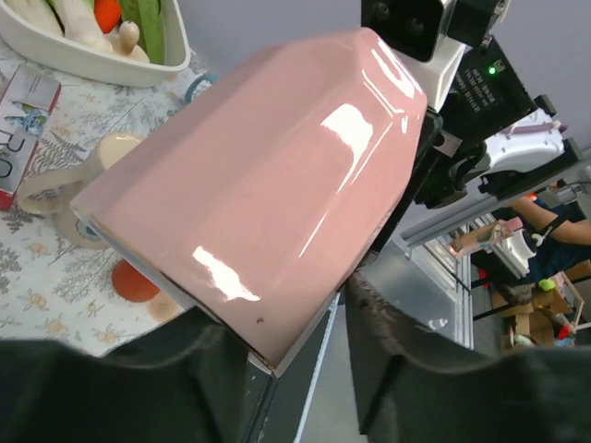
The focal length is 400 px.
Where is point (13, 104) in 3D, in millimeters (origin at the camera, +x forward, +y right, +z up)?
(476, -336, 139)

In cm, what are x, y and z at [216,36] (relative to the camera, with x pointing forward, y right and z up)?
(82.4, -16.3, 38.2)

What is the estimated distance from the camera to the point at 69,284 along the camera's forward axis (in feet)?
1.532

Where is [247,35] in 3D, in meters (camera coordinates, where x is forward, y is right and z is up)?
(0.813, -0.098, 0.380)

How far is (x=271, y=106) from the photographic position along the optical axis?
11.7 cm

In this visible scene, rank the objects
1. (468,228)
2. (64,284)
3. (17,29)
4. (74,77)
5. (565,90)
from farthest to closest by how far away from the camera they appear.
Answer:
1. (468,228)
2. (565,90)
3. (74,77)
4. (17,29)
5. (64,284)

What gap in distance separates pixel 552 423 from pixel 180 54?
0.743 metres

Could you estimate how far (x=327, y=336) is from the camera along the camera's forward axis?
701mm

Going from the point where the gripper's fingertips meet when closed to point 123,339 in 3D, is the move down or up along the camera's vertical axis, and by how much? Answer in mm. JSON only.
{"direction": "down", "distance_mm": 121}

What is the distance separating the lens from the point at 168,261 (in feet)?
0.314

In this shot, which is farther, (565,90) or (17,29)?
(565,90)

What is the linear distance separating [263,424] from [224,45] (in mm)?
718

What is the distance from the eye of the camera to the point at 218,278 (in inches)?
3.94

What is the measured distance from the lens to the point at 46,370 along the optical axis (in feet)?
0.109

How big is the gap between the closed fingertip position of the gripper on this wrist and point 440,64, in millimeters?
130

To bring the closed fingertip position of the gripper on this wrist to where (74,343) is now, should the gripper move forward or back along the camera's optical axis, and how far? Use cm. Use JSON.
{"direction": "forward", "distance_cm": 29.3}

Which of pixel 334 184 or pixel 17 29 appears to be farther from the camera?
pixel 17 29

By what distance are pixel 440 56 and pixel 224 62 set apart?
74.8 cm

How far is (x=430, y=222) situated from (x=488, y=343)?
8.333 feet

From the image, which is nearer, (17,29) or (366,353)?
(366,353)

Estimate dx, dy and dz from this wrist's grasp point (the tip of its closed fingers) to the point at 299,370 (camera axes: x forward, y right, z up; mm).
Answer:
(477, 6, -216)

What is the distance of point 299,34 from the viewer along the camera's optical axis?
0.792m

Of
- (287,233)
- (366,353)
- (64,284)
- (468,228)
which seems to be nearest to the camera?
(366,353)

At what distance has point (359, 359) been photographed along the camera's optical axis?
0.322ft

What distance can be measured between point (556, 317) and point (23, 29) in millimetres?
3978

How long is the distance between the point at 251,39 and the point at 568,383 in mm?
881

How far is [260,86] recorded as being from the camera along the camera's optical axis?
0.120m
